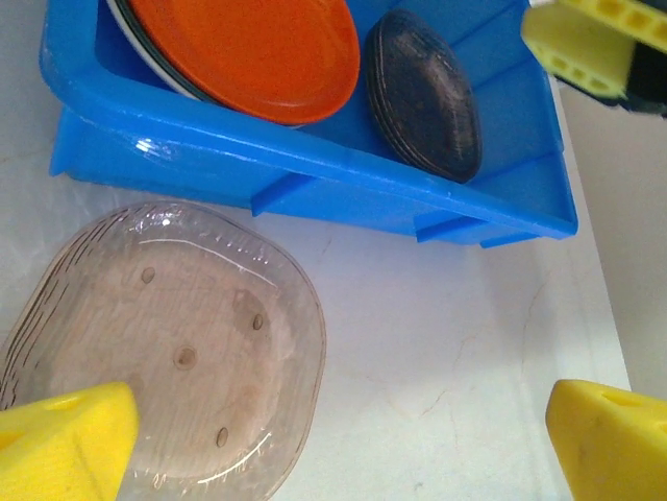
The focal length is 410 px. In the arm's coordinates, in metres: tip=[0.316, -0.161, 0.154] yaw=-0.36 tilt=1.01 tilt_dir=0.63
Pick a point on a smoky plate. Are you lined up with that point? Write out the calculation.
Smoky plate: pixel (176, 344)
Going straight down, the gripper lands at: (149, 399)
Offset right in the image: about 0.009 m
Offset up in the image: about 0.026 m
Image right, in the arm's axes = (cos(yaw), sin(yaw)) = (cos(-0.36), sin(-0.36)) = (0.936, -0.352)
Image up, in the arm's axes = (-sin(yaw), cos(yaw)) = (0.352, 0.936)
Move = offset right * image right + offset up * image up = 0.009 * (0.936, -0.352) + 0.026 * (0.352, 0.936) = (0.018, 0.021) m
New position = tip + move = (0.316, -0.161) + (0.018, 0.021) = (0.334, -0.140) m
Distance to move = sqrt(0.018^2 + 0.021^2) = 0.028 m
Lined up (within 0.02 m)? 0.028 >= 0.02, so no
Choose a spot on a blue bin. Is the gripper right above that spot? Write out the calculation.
Blue bin: pixel (345, 176)
Going straight down, the gripper lands at: (149, 399)
Offset right in the image: about 0.040 m
Offset up in the image: about 0.091 m
Image right, in the arm's axes = (cos(yaw), sin(yaw)) = (cos(-0.36), sin(-0.36)) = (0.936, -0.352)
Image up, in the arm's axes = (-sin(yaw), cos(yaw)) = (0.352, 0.936)
Move = offset right * image right + offset up * image up = 0.040 * (0.936, -0.352) + 0.091 * (0.352, 0.936) = (0.069, 0.071) m
New position = tip + move = (0.316, -0.161) + (0.069, 0.071) = (0.385, -0.090) m
Distance to move = sqrt(0.069^2 + 0.071^2) = 0.099 m
Lined up (within 0.02 m)? 0.099 >= 0.02, so no
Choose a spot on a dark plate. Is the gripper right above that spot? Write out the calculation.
Dark plate: pixel (422, 93)
Going straight down, the gripper lands at: (149, 399)
Offset right in the image: about 0.187 m
Offset up in the image: about 0.254 m
Image right, in the arm's axes = (cos(yaw), sin(yaw)) = (cos(-0.36), sin(-0.36)) = (0.936, -0.352)
Image up, in the arm's axes = (-sin(yaw), cos(yaw)) = (0.352, 0.936)
Move = offset right * image right + offset up * image up = 0.187 * (0.936, -0.352) + 0.254 * (0.352, 0.936) = (0.264, 0.172) m
New position = tip + move = (0.316, -0.161) + (0.264, 0.172) = (0.580, 0.011) m
Distance to move = sqrt(0.264^2 + 0.172^2) = 0.315 m
Lined up (within 0.02 m)? 0.315 >= 0.02, so no
